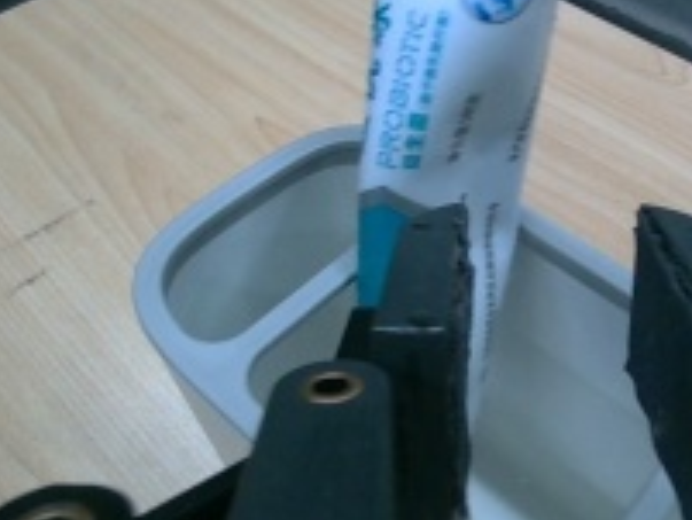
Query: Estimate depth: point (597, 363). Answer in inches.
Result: It's roughly 6.9 in from the lens.
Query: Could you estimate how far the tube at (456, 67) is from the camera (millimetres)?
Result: Somewhere near 129 mm.
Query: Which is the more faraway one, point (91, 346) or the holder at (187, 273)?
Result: Looks like point (91, 346).
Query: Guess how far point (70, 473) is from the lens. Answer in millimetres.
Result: Roughly 267 mm from the viewpoint.
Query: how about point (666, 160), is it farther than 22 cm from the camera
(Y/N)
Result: Y
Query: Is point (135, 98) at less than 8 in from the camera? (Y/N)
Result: N
